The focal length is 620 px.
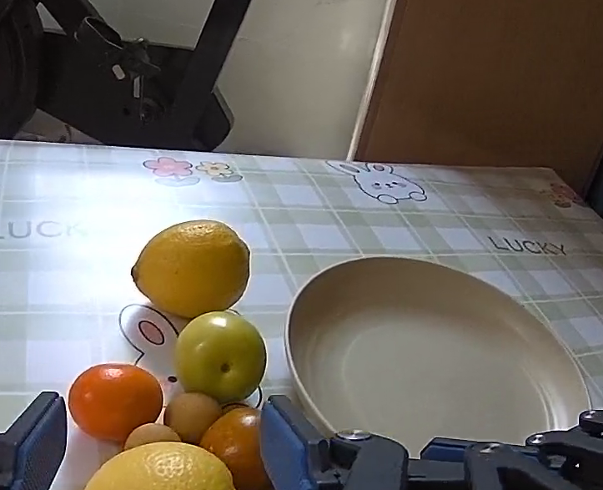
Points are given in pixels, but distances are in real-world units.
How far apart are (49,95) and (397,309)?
3.319 feet

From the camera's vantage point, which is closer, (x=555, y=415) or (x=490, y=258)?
(x=555, y=415)

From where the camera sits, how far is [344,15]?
1.260m

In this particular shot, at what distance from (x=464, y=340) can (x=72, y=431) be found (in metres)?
0.250

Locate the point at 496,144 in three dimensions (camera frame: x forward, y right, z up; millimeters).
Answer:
(750, 247, 123)

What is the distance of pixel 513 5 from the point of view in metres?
0.659

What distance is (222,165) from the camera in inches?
20.84

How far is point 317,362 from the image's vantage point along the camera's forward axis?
344mm

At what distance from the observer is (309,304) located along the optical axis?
0.362m

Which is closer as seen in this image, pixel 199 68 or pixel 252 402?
pixel 252 402

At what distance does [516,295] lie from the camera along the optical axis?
467 millimetres

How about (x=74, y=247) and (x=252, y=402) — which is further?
(x=74, y=247)

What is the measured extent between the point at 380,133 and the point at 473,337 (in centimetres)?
41.9

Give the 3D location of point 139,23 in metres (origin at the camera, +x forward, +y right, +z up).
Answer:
(1.321, -0.349, 0.504)

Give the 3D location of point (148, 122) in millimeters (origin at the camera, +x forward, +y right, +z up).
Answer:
(1143, -285, 234)

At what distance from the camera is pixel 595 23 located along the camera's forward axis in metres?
0.650

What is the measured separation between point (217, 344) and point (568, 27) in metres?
0.600

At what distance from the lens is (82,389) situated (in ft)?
0.830

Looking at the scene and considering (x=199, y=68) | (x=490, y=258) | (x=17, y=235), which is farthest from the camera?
(x=199, y=68)

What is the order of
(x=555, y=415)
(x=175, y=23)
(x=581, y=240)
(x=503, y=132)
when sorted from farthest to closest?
(x=175, y=23)
(x=503, y=132)
(x=581, y=240)
(x=555, y=415)

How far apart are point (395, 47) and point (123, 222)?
1.428 feet

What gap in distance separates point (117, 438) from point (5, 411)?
0.060 m

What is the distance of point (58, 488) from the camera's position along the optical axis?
240 millimetres
